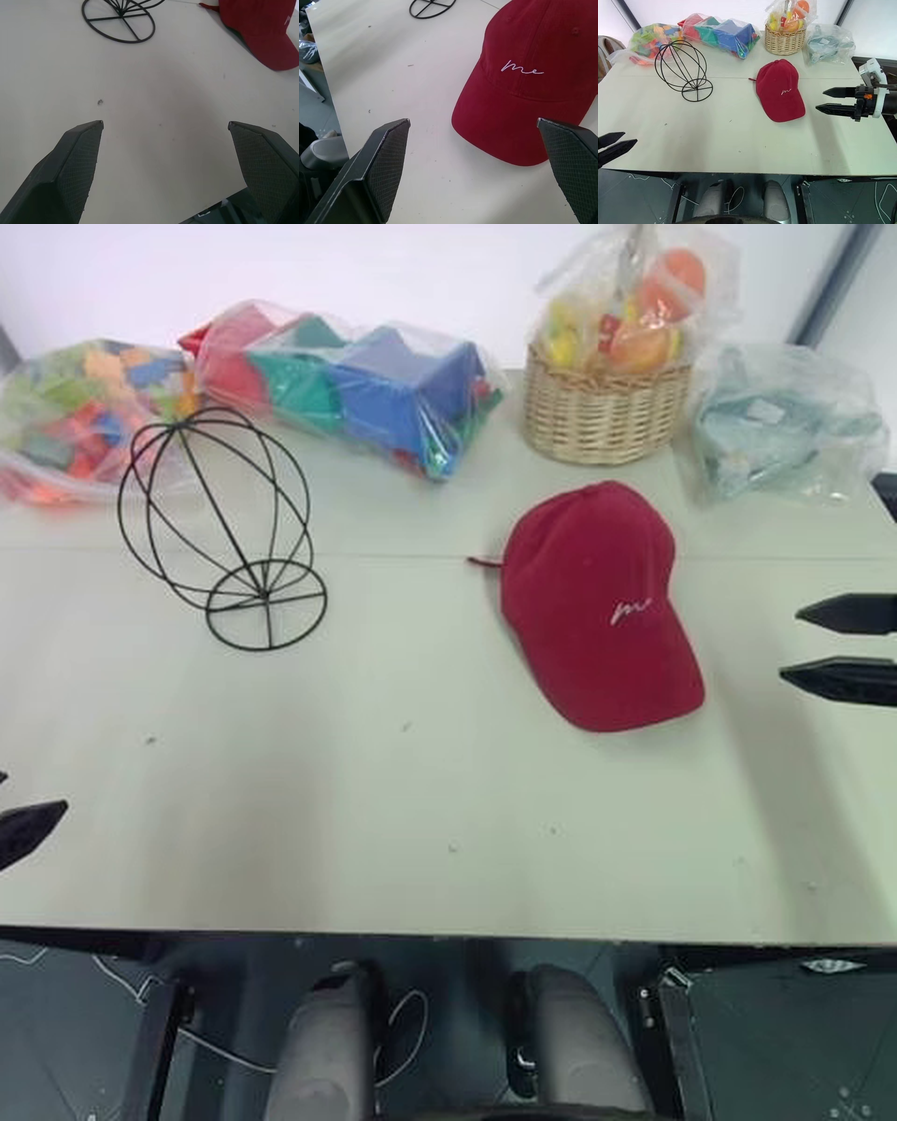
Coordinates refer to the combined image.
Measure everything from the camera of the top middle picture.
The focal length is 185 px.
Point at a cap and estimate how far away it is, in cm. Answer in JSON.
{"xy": [532, 88], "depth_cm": 18.4}
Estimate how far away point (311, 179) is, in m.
0.398
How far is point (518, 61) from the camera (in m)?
0.181
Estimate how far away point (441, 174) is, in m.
0.230
